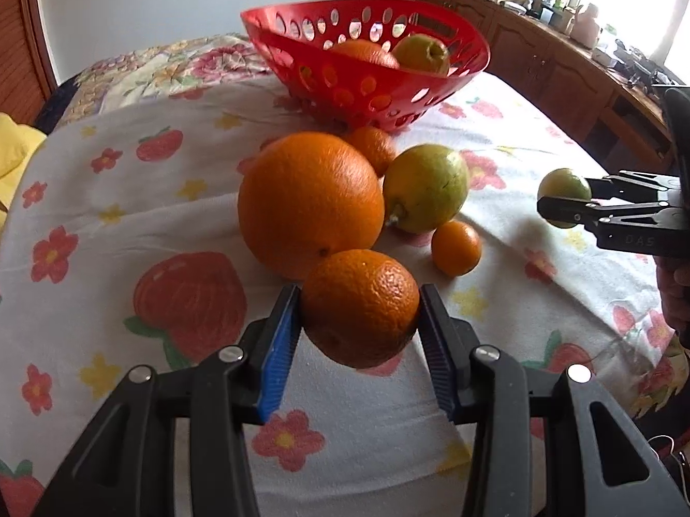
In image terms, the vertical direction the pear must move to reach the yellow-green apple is up.
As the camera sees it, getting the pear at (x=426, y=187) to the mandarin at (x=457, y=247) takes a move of 2.0 centimetres to the right, 3.7 centimetres down and 0.1 centimetres forward.
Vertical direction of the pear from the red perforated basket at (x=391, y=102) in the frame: down
